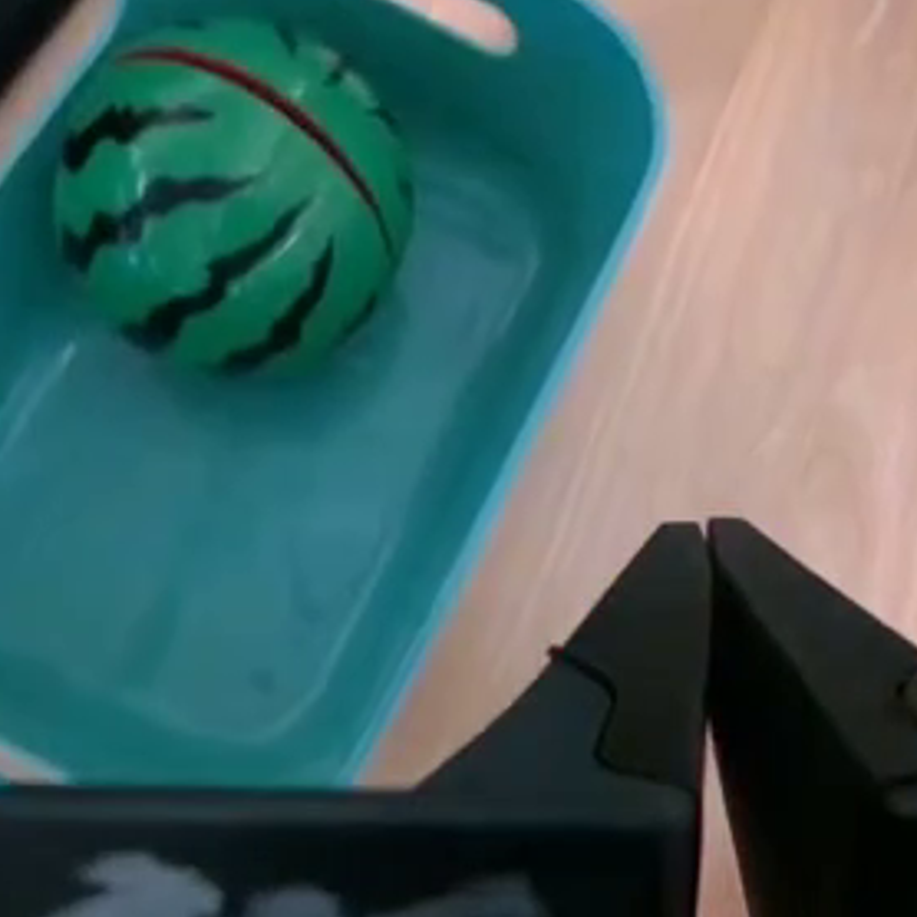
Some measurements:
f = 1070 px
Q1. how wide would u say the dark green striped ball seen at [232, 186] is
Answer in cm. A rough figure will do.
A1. about 6 cm

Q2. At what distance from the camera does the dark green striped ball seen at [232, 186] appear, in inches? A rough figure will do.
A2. about 6 in

